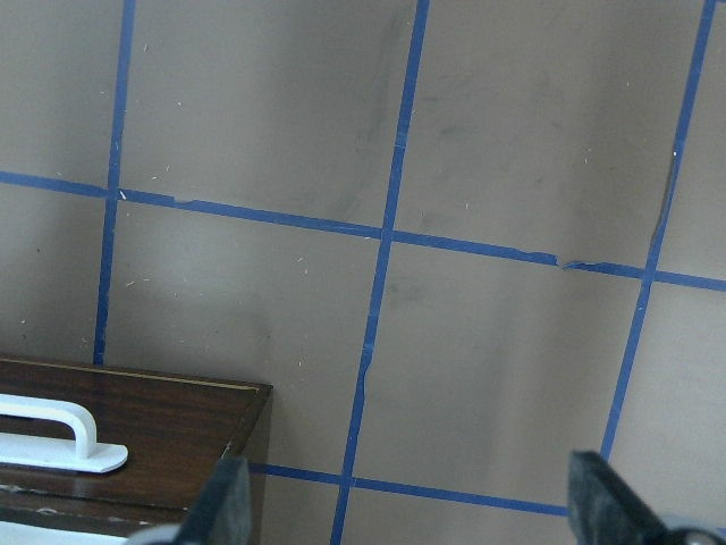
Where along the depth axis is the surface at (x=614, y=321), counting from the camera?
0.477 meters

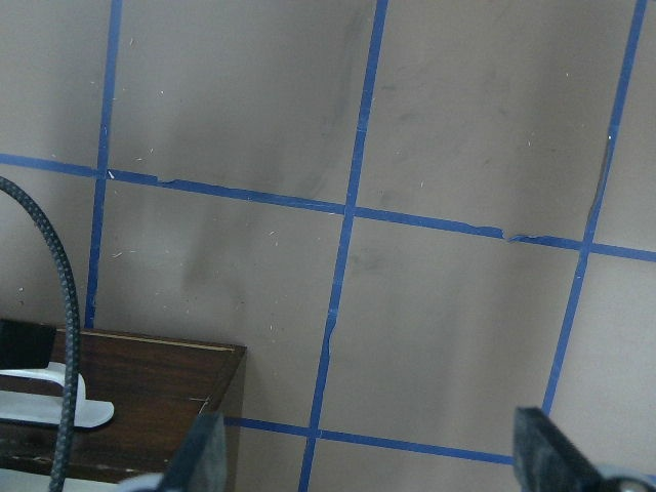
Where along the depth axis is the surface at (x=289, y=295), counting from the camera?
0.479 meters

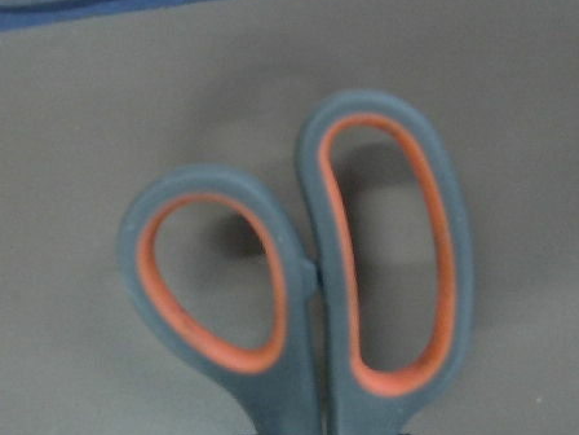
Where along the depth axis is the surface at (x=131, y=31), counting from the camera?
0.153 meters

